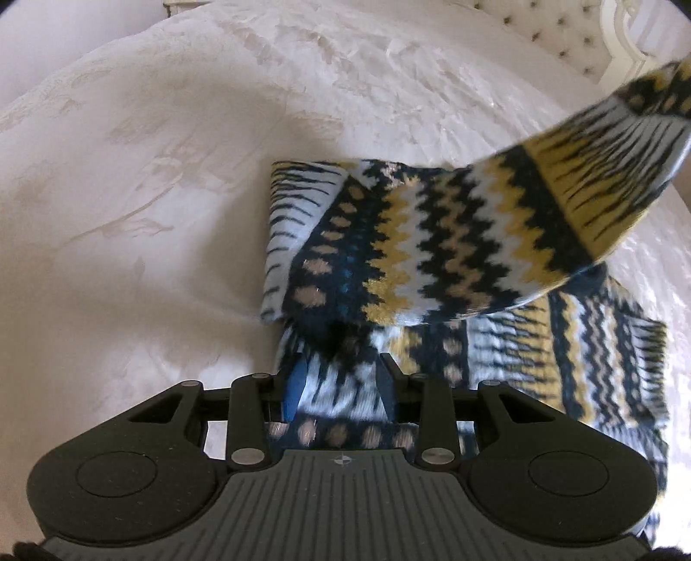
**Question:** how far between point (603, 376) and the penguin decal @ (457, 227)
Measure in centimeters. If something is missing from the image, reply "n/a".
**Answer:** n/a

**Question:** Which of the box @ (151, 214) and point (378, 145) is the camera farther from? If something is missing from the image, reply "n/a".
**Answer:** n/a

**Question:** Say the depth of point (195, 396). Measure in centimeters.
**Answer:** 8.4 cm

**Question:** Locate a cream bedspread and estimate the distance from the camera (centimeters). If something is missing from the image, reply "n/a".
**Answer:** (151, 194), 18.3 cm

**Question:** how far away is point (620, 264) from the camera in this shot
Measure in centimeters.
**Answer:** 29.6 cm

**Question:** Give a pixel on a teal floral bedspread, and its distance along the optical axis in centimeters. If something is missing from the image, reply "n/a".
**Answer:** n/a

